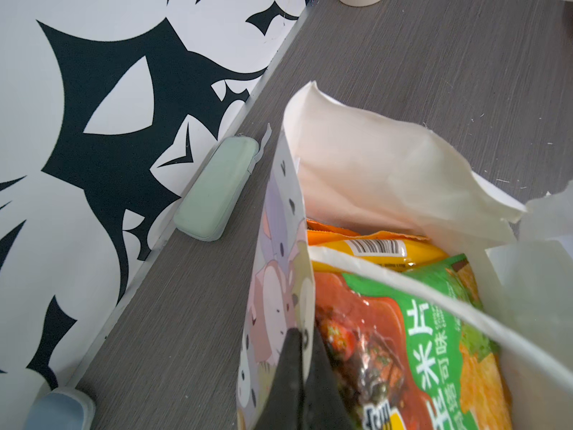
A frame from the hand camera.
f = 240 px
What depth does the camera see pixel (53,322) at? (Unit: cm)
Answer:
Approximately 35.4 centimeters.
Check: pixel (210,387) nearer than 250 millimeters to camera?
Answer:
Nope.
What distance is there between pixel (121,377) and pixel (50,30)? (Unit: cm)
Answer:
Approximately 40.3 centimeters.
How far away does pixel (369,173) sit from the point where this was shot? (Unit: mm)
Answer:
Approximately 128 millimeters.
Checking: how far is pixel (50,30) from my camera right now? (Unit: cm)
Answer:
Approximately 24.1 centimeters.
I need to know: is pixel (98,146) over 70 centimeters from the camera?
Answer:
Nope.
